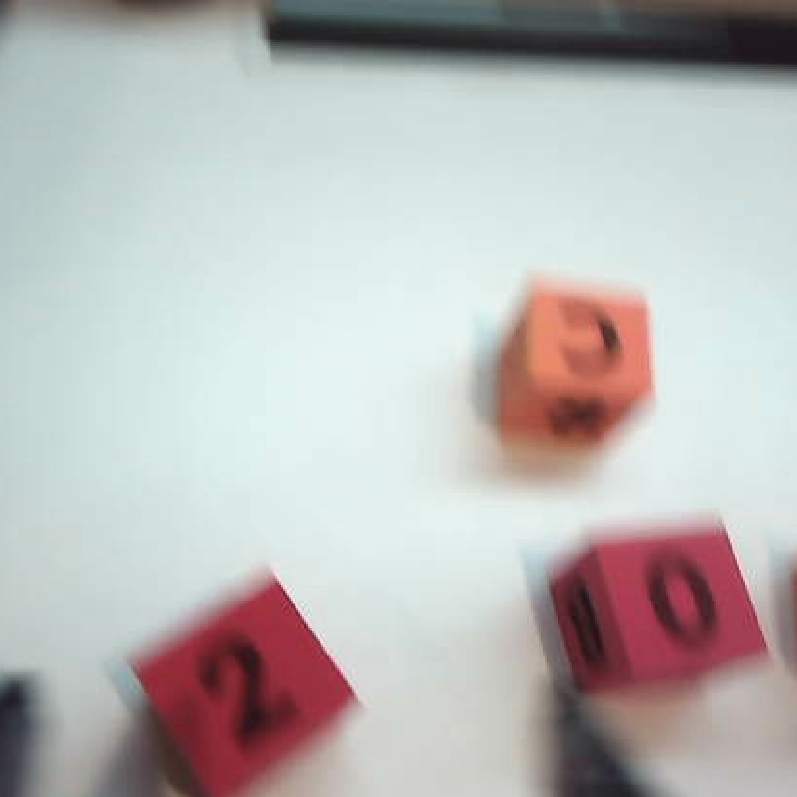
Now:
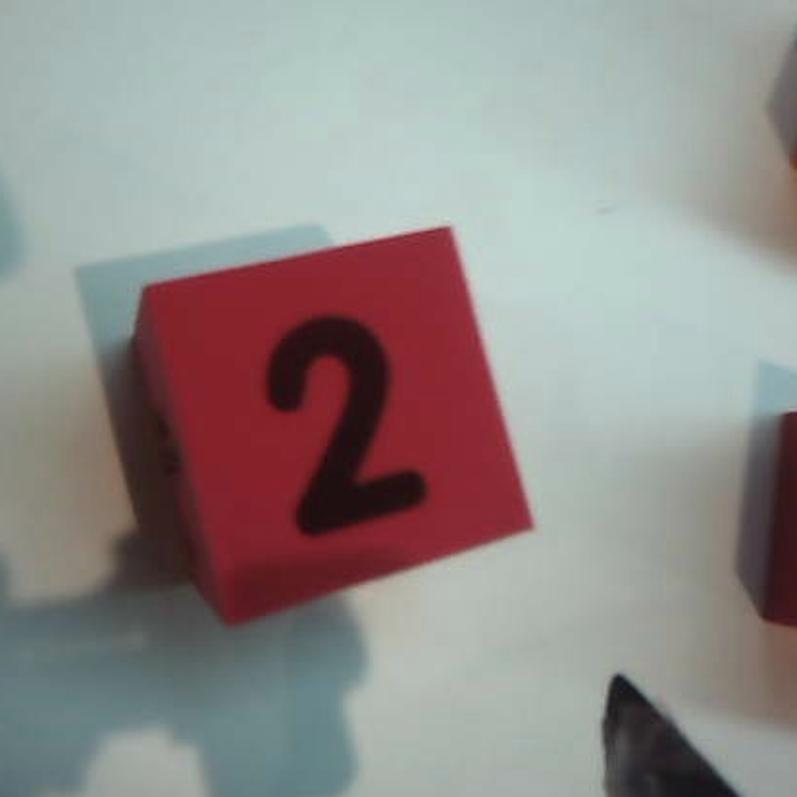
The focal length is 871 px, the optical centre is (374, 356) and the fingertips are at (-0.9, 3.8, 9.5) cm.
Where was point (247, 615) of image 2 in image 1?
out of view
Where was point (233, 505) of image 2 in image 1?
[202, 751]
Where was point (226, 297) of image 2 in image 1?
[168, 648]
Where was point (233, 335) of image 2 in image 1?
[178, 665]
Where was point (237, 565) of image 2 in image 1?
[213, 781]
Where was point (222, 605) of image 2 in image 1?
out of view
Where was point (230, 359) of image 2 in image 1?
[179, 677]
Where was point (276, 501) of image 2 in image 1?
[223, 741]
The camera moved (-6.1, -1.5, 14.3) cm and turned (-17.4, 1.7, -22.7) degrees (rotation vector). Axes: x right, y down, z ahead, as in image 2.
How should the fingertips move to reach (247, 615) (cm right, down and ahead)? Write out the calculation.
Same point in image 1: out of view, so can't triangulate
Depth by eye ≈ 12.4 cm
Right of the camera = (x - centre x) · depth / focal length = (247 - 374) · 12.4 / 871 = -1.8 cm
Down from the camera = (y - centre y) · depth / focal length = (615 - 356) · 12.4 / 871 = 3.7 cm
From the fingertips = (right, down, depth) - fingertips = (-1.8, 3.7, 12.4) - (-0.9, 3.8, 9.5) = (-0.9, -0.1, 2.9) cm
Is that point where the fingertips would close? no
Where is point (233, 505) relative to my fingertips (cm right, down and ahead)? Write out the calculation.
Same point in image 1: (202, 751)
Lens distortion: small
Corrected for the turn = (202, 751) rotated by (17.4, -1.7, 22.7) degrees = (108, 378)
Shift in y = 378 - 505 = -127 px
Pixels from centre = 378 - 356 = 22 px
Depth = (focal length · move down - pixels from centre · move ahead) / shift = (871 · (-1.5) - 22 · 14.3) / (-127) = (-1306.5 - 314.6) / (-127) = -1621.1 / (-127) = 12.8 cm
Right of the camera = (x - centre x) · depth / focal length = (233 - 374) · 12.8 / 871 = -2.1 cm
Down from the camera = (y - centre y) · depth / focal length = (505 - 356) · 12.8 / 871 = 2.2 cm
From the fingertips = (right, down, depth) - fingertips = (-2.1, 2.2, 12.8) - (-0.9, 3.8, 9.5) = (-1.2, -1.6, 3.3) cm
Is that point where the fingertips would close? no
